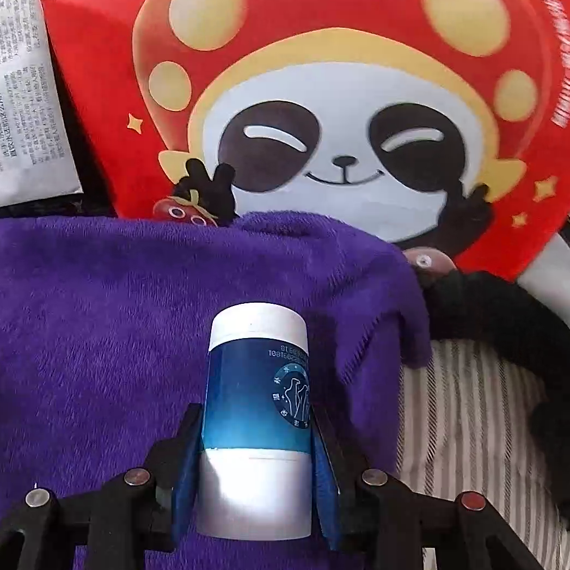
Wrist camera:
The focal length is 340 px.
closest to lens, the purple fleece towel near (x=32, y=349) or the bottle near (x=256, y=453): the bottle
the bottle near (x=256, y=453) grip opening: 0.032 metres
